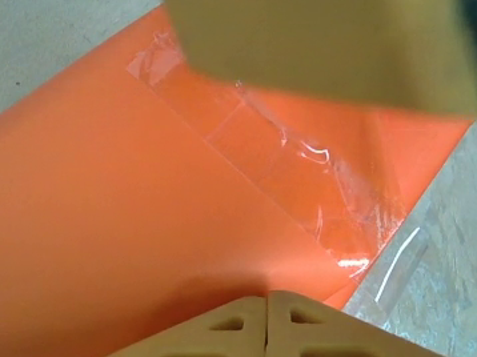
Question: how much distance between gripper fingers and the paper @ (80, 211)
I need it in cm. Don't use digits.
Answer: Four centimetres

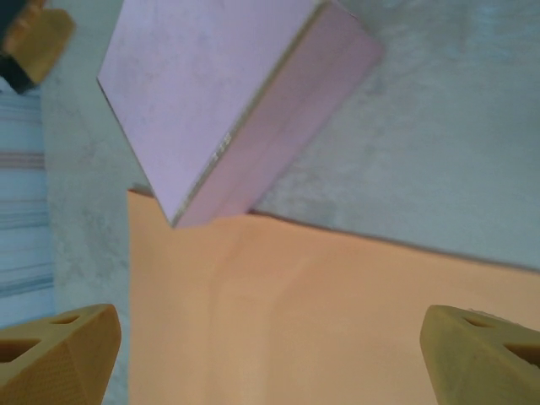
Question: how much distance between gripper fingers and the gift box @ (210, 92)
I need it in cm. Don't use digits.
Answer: Thirteen centimetres

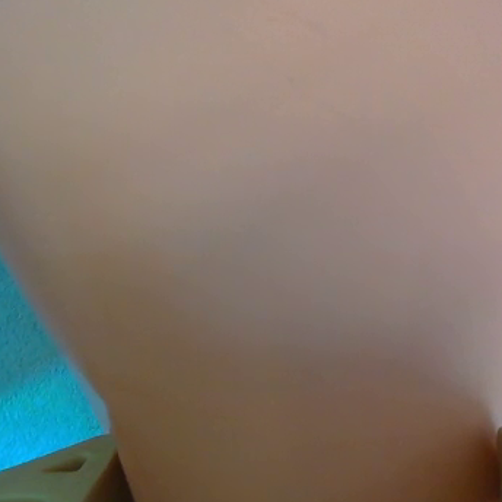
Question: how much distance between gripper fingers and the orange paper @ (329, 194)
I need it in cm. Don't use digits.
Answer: Four centimetres

